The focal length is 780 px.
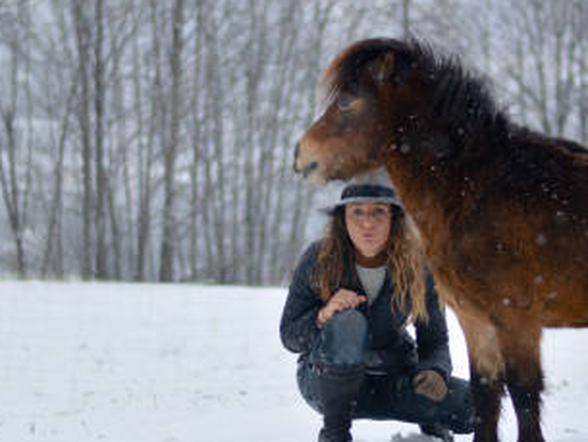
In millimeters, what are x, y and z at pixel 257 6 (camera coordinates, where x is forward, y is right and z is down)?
(22222, -1051, -6165)

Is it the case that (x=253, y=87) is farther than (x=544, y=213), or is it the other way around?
(x=253, y=87)

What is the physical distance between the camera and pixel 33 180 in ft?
95.4

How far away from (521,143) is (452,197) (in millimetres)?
404

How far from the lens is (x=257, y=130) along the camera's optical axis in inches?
887

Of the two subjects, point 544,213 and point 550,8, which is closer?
point 544,213

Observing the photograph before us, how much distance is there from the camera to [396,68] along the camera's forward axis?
3283 millimetres

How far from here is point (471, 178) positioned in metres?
3.26

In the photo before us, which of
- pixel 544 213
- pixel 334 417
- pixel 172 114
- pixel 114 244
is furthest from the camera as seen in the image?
pixel 114 244

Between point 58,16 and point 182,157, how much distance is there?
18.8 ft

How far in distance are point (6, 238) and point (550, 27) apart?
1968 cm

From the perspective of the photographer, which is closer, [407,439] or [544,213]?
[544,213]

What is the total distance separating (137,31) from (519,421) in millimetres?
19577

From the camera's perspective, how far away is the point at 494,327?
3.19 meters

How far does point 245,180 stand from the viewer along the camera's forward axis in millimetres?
22815

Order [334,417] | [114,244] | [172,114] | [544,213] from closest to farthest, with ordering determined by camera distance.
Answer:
[544,213] → [334,417] → [172,114] → [114,244]

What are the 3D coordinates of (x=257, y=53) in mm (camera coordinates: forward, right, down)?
(22032, -1040, -4782)

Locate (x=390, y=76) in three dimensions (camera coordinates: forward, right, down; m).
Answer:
(3.28, 0.41, -0.62)

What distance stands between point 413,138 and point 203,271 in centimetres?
2087

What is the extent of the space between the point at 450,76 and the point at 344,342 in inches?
58.4

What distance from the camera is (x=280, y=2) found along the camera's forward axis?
72.8ft

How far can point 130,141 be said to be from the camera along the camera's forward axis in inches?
894

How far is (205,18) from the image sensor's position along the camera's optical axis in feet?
68.0
